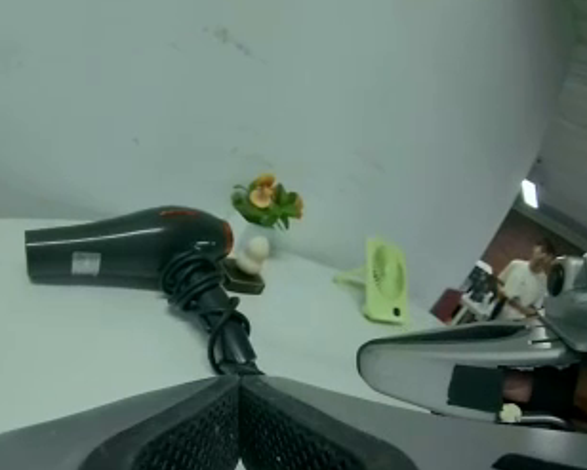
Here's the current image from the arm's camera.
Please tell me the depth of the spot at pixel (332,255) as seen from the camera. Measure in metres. 0.758 meters
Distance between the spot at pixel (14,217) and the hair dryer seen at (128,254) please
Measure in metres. 0.229 meters
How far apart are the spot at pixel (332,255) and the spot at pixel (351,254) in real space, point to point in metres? 0.078 meters
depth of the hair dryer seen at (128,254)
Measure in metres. 0.254 meters
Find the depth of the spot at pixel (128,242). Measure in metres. 0.254 meters
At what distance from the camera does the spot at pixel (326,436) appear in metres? 0.064 meters
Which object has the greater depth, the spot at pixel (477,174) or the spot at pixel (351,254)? The spot at pixel (477,174)
